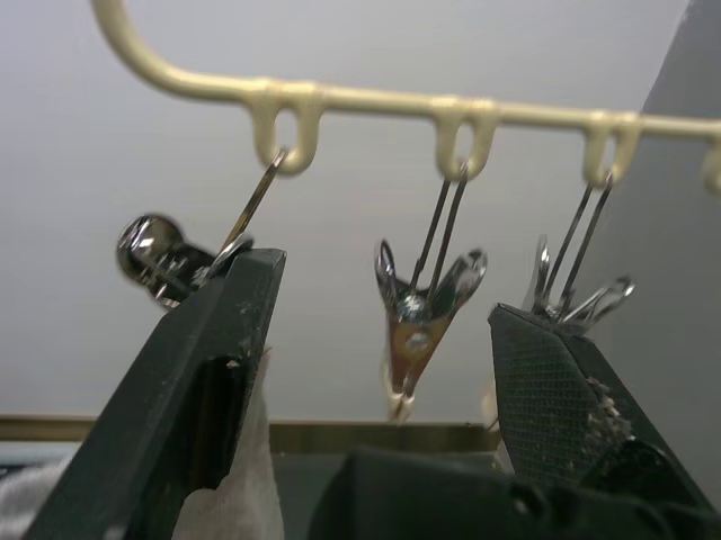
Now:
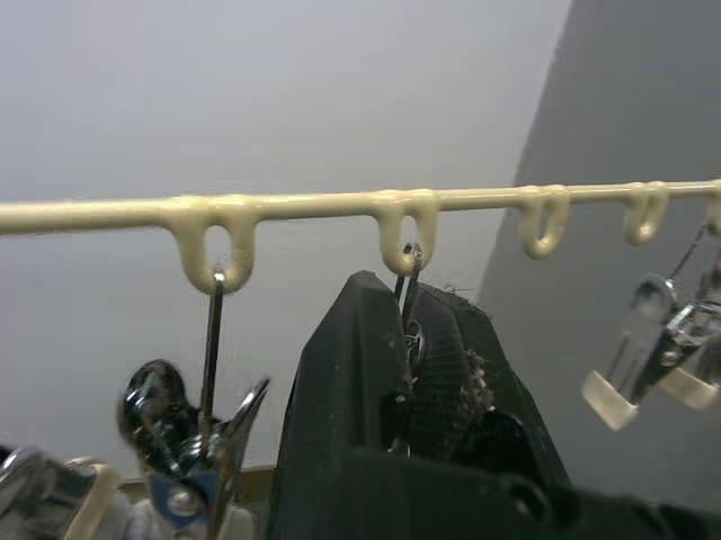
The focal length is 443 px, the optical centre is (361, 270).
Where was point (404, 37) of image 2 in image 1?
out of view
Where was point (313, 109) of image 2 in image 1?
[418, 53]
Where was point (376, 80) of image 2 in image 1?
[485, 20]
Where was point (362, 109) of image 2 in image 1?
[468, 52]
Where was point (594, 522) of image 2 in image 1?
on the gripper
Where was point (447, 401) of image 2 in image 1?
on the gripper
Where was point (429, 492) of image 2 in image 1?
on the gripper
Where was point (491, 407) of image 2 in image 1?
on the gripper
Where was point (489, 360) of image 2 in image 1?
on the gripper
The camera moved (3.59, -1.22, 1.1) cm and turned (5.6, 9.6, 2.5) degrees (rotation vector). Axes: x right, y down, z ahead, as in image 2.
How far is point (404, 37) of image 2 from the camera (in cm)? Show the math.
In image 1: out of view, so can't triangulate
Depth by eye ≈ 74.6 cm
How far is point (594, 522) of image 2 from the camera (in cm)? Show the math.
In image 1: it moves with the camera, so can't triangulate
Depth by eye ≈ 4.6 cm
